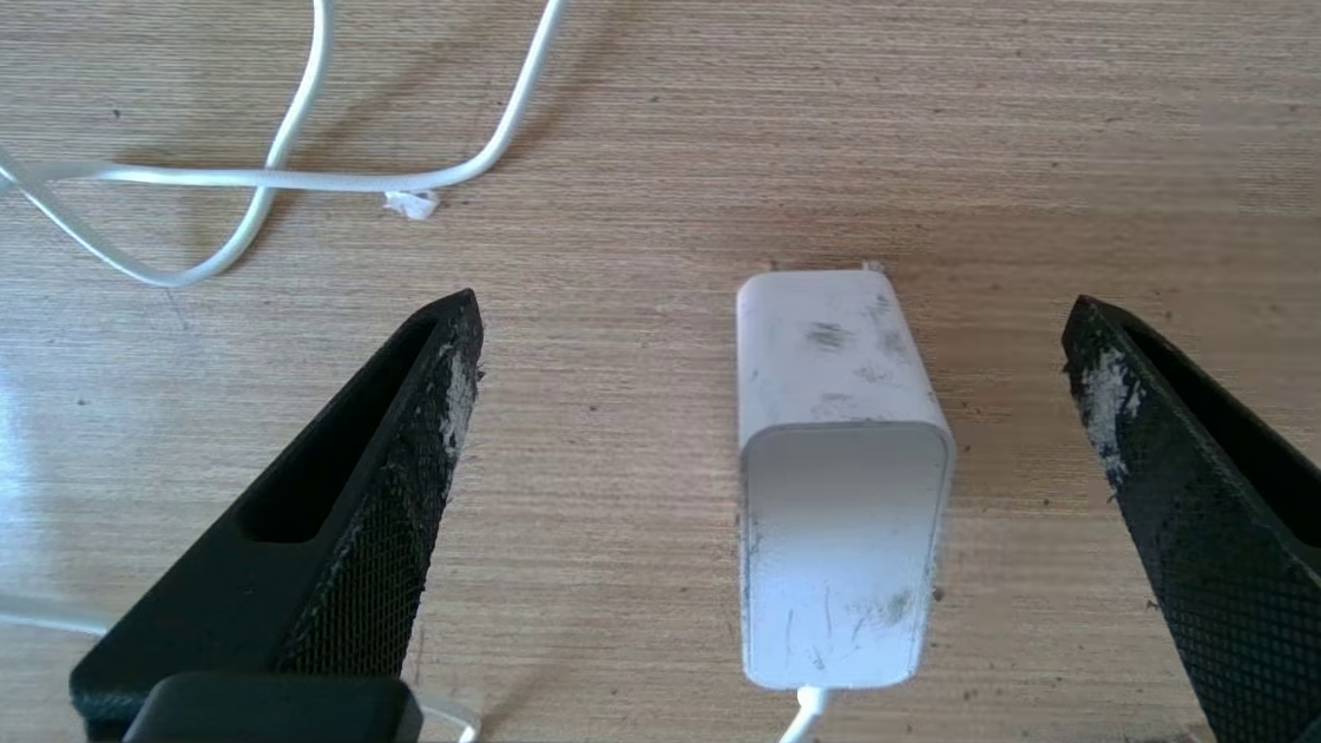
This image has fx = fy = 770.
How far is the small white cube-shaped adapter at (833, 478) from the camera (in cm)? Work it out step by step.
Physical span: about 2.9 cm
Endpoints: (742, 480), (950, 477)
Apparent span = sqrt((950 - 742)^2 + (480 - 477)^2) = 208 px
Depth = focal length * physical span / apparent span = 770 * 2.9 / 208 = 10.7 cm
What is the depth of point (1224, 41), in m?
0.143
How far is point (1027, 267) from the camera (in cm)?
14.9
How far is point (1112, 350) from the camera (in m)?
0.103
